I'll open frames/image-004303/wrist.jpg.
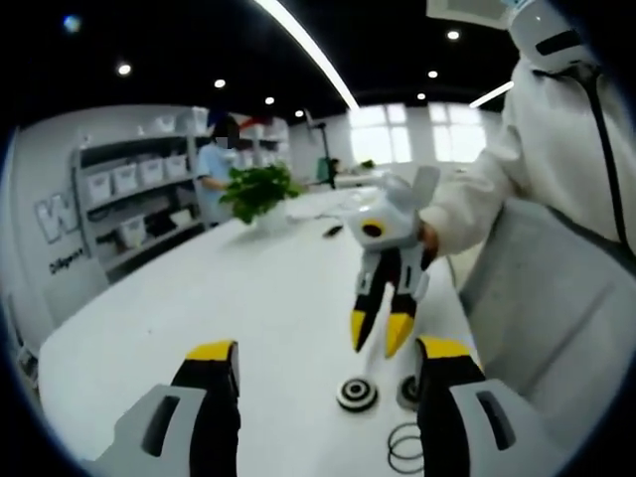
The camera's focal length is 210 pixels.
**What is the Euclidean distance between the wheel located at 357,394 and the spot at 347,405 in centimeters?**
Straight line: 1.5 cm.

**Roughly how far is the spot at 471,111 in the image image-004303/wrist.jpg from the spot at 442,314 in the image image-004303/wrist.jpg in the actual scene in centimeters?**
Roughly 574.2 cm in a straight line.

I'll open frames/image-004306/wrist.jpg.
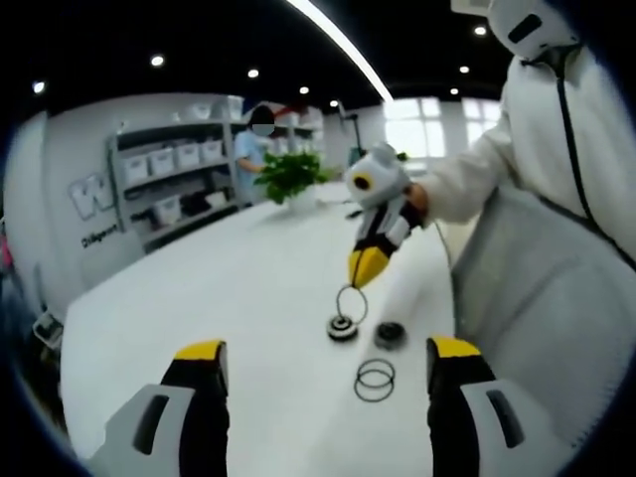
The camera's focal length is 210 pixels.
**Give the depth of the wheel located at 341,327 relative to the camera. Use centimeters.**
Somewhere near 26.2 cm.

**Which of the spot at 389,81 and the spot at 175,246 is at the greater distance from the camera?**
The spot at 389,81, by depth.

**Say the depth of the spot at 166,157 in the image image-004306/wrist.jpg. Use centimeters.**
The camera is 159.9 cm from the spot at 166,157 in the image image-004306/wrist.jpg.

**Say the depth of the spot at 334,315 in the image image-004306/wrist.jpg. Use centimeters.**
About 31.4 cm from the camera.

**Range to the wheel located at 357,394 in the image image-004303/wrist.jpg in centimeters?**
It's about 17.5 cm away.

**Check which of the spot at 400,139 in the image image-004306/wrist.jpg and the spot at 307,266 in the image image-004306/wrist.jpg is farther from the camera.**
The spot at 400,139 in the image image-004306/wrist.jpg sits farther back.

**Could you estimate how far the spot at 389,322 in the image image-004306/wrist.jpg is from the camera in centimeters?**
It's about 25.6 cm away.

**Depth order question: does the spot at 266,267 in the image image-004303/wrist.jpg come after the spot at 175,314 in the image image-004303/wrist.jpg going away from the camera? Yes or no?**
yes

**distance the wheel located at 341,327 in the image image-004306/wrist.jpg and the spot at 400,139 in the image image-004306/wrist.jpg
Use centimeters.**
Best guess: 508.4 cm.

